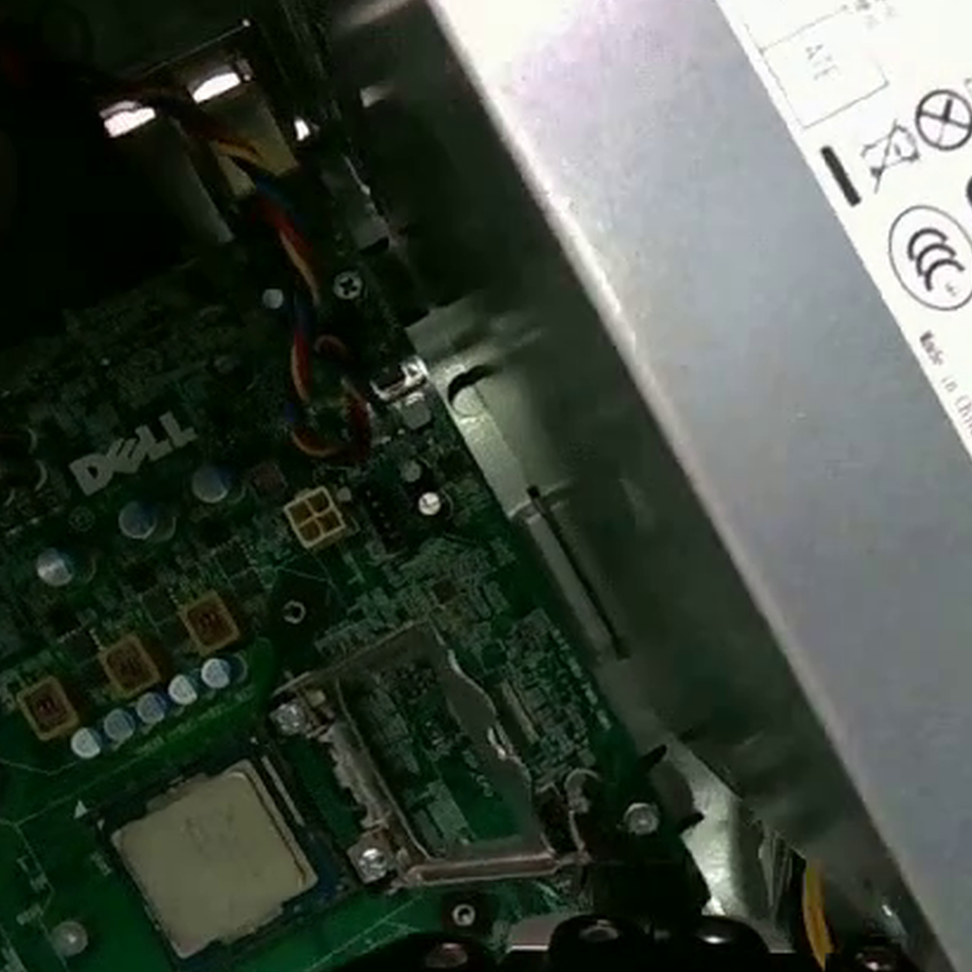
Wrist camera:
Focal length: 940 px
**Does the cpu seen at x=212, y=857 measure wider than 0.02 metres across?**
yes

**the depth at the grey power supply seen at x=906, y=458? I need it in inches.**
approximately 3 inches

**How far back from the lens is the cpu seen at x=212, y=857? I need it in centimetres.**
approximately 19 centimetres

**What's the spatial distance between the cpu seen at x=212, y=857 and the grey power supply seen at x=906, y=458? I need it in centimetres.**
approximately 18 centimetres

